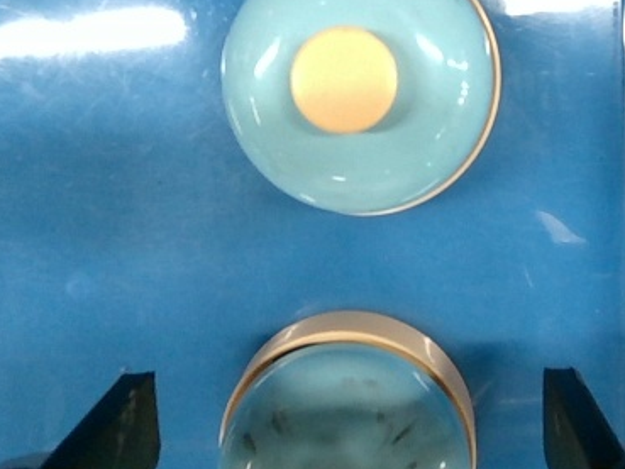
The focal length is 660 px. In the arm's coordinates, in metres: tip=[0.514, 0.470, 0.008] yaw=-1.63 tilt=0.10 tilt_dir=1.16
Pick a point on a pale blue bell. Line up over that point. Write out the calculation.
Pale blue bell: pixel (346, 422)
Spot straight below the gripper: (350, 381)
Offset right in the image ≈ 0.003 m
Offset up in the image ≈ 0.002 m
Image right, in the arm's axes = (cos(yaw), sin(yaw)) = (cos(-1.63), sin(-1.63)) = (-0.059, -0.998)
Image up, in the arm's axes = (-sin(yaw), cos(yaw)) = (0.998, -0.059)
Move = offset right × image right + offset up × image up = 0.003 × (-0.059, -0.998) + 0.002 × (0.998, -0.059) = (0.002, -0.003) m
Goal = tip + move = (0.514, 0.470) + (0.002, -0.003) = (0.516, 0.467) m
Distance to move = √(0.002² + (-0.003)²) = 0.004 m
Lined up before moving (within 0.02 m)? 0.004 < 0.02, so yes
